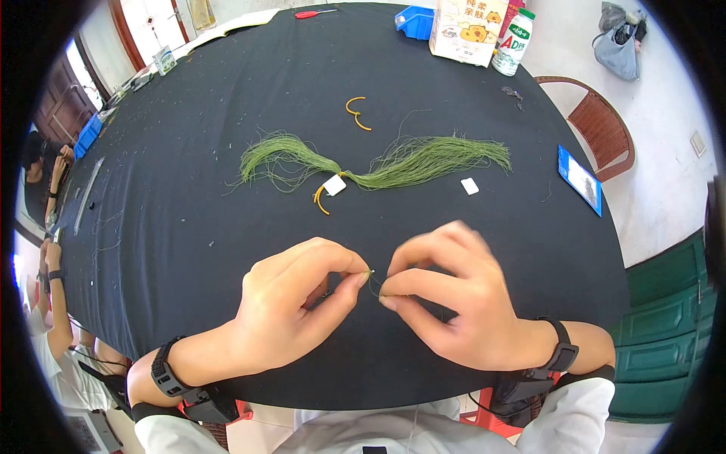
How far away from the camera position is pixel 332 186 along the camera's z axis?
24.7 centimetres

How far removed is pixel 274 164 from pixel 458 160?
0.230m

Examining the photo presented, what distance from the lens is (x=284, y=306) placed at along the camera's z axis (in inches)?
4.32

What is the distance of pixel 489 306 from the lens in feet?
0.398

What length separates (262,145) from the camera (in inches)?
10.43

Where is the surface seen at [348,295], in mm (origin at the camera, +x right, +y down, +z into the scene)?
(-14, 39, 143)

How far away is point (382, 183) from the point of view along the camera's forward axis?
25.3cm

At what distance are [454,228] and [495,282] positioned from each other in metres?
0.047

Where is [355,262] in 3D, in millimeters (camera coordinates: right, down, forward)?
(-9, 18, 145)

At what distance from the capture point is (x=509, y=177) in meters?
0.275

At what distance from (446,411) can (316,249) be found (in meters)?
0.437

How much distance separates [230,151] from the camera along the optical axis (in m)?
0.260

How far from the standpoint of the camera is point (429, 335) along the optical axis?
14.0cm

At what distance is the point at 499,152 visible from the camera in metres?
0.286

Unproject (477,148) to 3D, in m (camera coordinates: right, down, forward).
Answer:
(0.150, -0.119, 0.284)

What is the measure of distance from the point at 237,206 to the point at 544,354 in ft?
1.132
